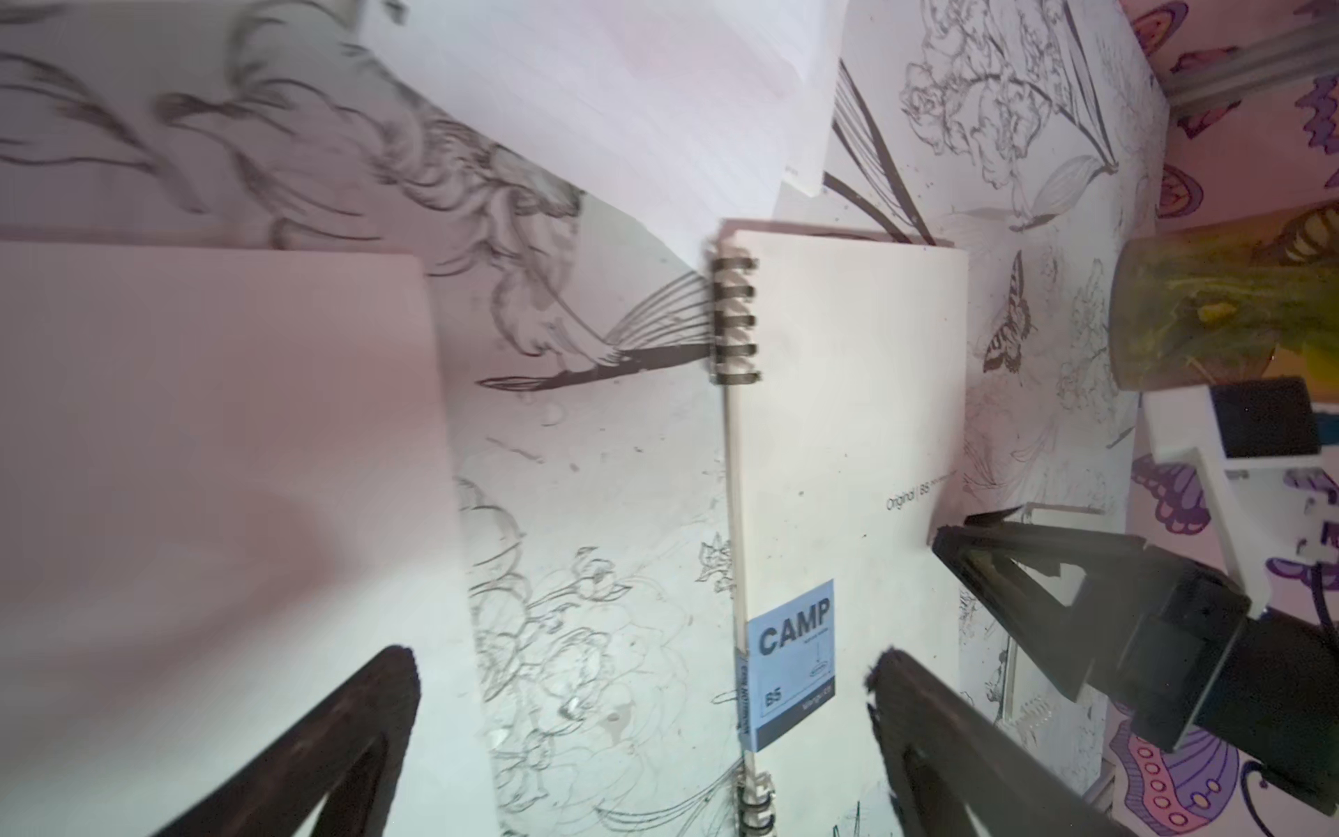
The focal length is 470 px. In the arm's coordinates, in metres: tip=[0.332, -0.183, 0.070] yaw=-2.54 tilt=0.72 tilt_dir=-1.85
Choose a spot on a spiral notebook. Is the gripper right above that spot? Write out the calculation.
Spiral notebook: pixel (839, 364)
Spot straight below the gripper: (541, 582)
Gap right in the image ≈ 0.139 m
Gap up in the image ≈ 0.066 m
Image right, in the arm's axes = (cos(yaw), sin(yaw)) = (cos(-2.54), sin(-2.54)) = (-0.824, -0.566)
Image up, in the arm's axes = (-sin(yaw), cos(yaw)) = (0.566, -0.824)
Move = gap right × image right + gap up × image up = 0.139 × (-0.824, -0.566) + 0.066 × (0.566, -0.824) = (-0.077, -0.133) m
Target = tip + move = (0.332, -0.183) + (-0.077, -0.133) = (0.255, -0.316) m
Distance to move = √((-0.077)² + (-0.133)²) = 0.154 m
Lined up (within 0.02 m)? 0.154 ≥ 0.02, so no
